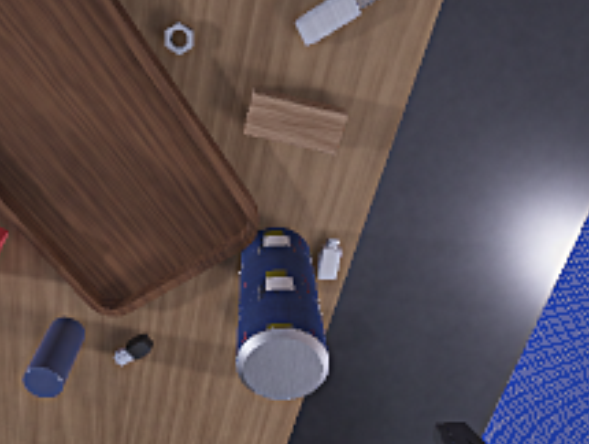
[request] From where this photo was taken, how far away is the nut seen at (187, 31)?
(A) 34.8 centimeters (B) 16.0 centimeters
[reply] A
[request] Tell me the distance from the camera to the block seen at (294, 121).
(A) 36.6 centimeters (B) 59.6 centimeters
[reply] A
[request] Is the can seen at (280, 319) at a shallower depth than the tray seen at (64, 116)?
(A) No (B) Yes
[reply] B
[request] Find the depth of point (184, 215).
(A) 28.5 centimeters (B) 20.0 centimeters (C) 14.1 centimeters (D) 40.6 centimeters
[reply] D
